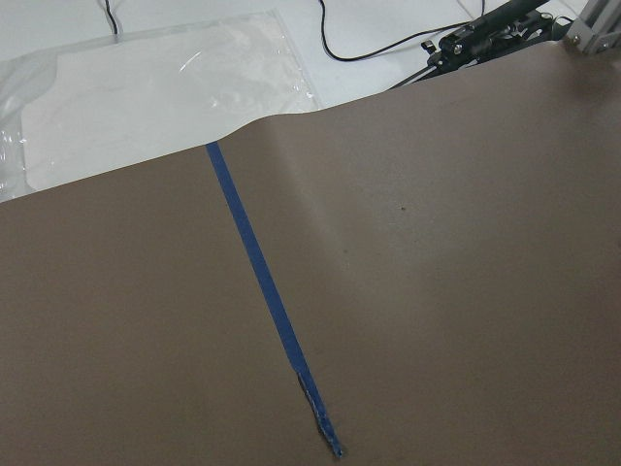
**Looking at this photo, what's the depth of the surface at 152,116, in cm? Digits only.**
52.2

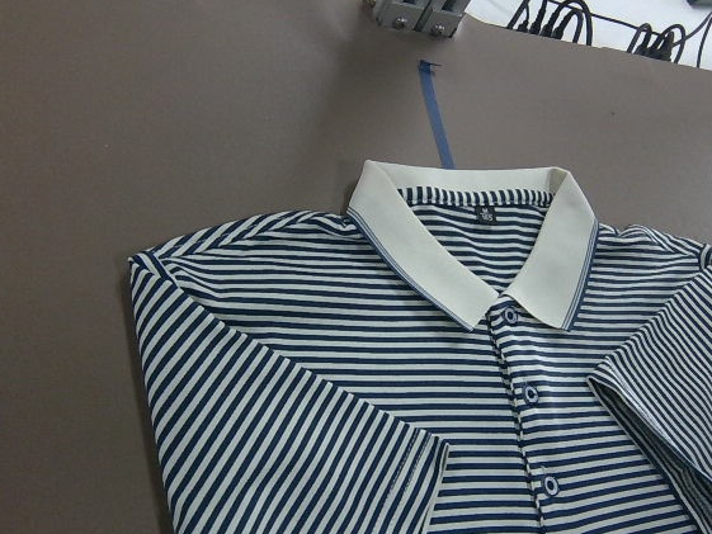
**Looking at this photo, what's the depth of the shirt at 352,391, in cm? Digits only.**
30.5

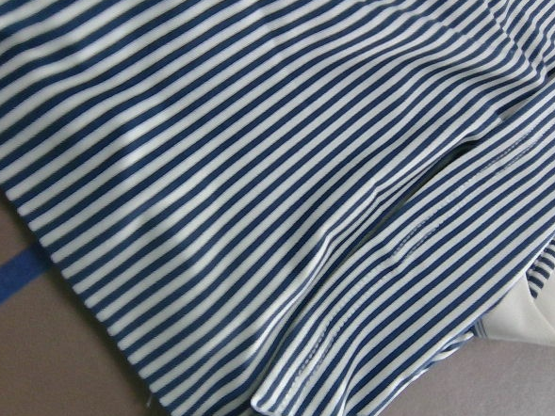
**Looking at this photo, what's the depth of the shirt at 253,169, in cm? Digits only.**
17.2

